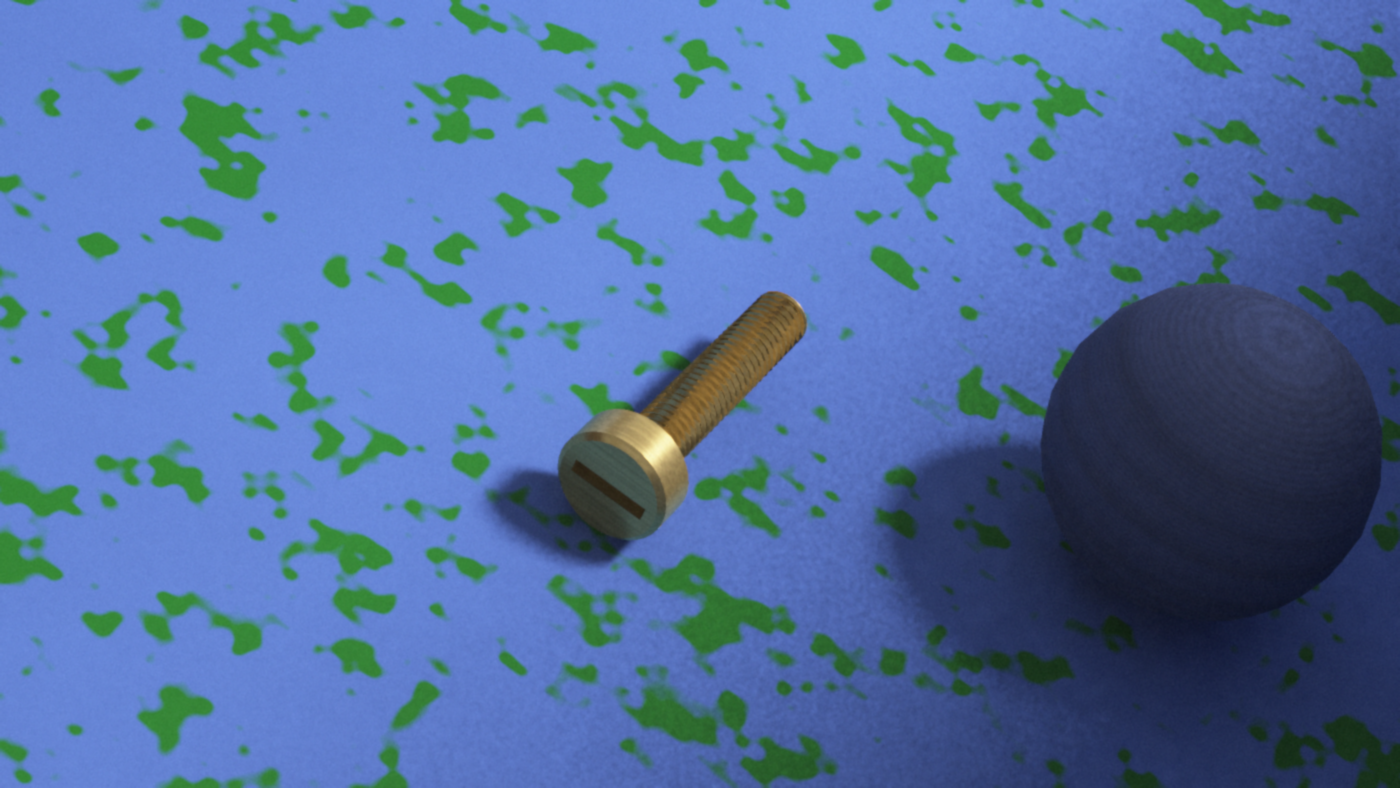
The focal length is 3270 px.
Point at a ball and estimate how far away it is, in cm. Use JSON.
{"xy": [1211, 452], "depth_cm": 39.4}
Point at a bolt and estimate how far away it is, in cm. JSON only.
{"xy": [650, 448], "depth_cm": 39.0}
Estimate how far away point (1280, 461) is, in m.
0.394
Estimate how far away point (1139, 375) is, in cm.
39.9
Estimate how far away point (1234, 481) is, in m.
0.394
